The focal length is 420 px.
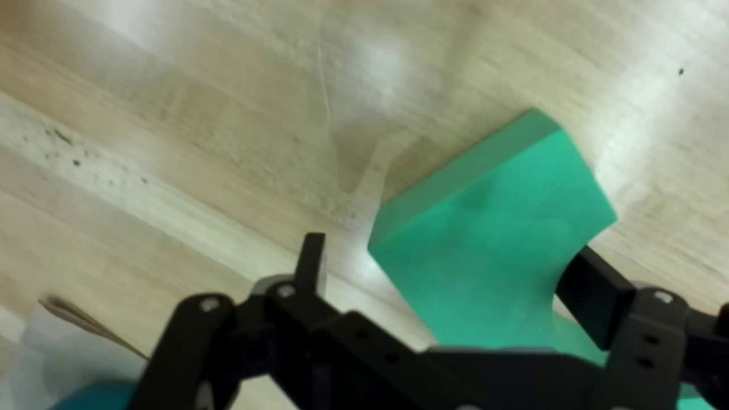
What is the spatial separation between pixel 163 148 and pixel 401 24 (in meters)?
0.119

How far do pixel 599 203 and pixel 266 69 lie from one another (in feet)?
0.434

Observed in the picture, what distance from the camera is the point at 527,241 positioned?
0.141 m

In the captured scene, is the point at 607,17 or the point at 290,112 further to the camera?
the point at 290,112

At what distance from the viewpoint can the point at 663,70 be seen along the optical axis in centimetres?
14.7

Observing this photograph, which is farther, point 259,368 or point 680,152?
point 680,152

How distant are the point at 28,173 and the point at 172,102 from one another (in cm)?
9.4

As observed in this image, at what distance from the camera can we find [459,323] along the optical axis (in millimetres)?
156

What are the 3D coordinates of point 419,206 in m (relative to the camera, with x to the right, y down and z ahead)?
(0.019, 0.000, 0.149)

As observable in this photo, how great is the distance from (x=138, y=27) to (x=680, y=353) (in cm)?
20.8

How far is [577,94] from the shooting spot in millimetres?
154

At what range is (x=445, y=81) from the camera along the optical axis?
160mm

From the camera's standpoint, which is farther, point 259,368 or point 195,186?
point 195,186

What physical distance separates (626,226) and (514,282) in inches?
2.44

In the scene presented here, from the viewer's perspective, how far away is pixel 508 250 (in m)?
0.143

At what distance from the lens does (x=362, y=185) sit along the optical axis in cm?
18.3

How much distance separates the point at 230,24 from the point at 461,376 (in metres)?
0.151

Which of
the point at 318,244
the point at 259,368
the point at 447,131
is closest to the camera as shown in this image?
the point at 259,368

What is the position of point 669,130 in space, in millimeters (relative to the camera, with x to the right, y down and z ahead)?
(112, -28, 154)

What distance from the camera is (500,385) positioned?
0.085 m

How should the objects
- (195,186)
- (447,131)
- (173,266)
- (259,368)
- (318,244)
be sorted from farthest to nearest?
(173,266) > (195,186) > (447,131) > (318,244) > (259,368)

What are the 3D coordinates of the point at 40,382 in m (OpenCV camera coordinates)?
(-0.201, 0.110, 0.259)

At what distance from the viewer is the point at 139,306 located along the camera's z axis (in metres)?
0.232
